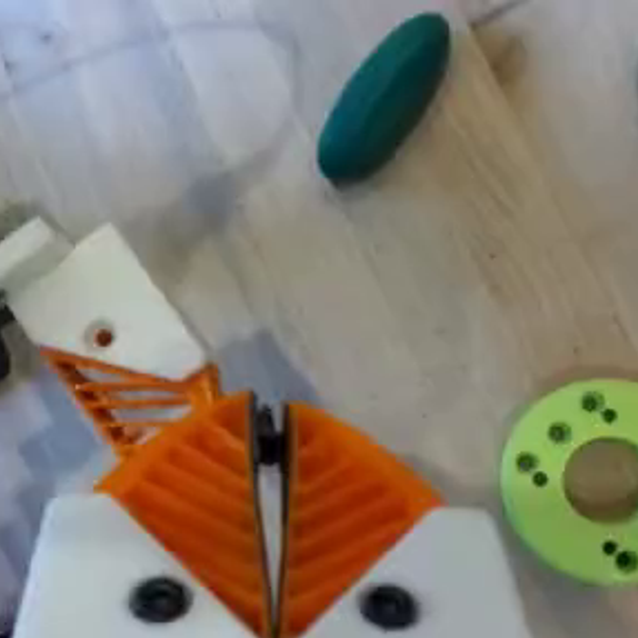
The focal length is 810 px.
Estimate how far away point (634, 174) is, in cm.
37.3
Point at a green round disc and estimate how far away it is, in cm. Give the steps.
Position in the image: (625, 552)
Edges: (611, 381), (611, 583)
Size in pixels = 583 - 381 = 202 px
Physical size: about 8.6 cm
Distance from the camera = focal length * physical size / size in pixels = 810 * 8.6 / 202 = 34.5 cm
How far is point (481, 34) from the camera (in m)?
0.394
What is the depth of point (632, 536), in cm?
34.4
